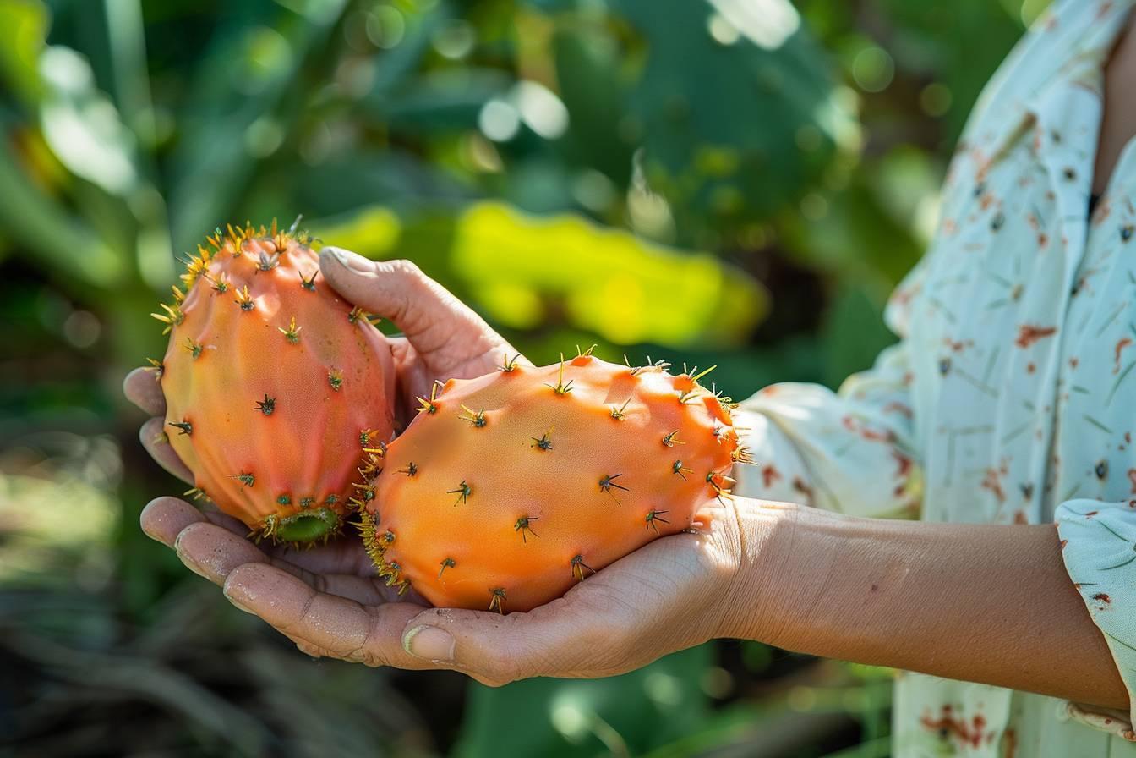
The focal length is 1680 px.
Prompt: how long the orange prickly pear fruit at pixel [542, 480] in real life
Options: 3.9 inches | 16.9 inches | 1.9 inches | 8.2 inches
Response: 3.9 inches

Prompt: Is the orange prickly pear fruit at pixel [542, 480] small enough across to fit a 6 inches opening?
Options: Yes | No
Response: Yes

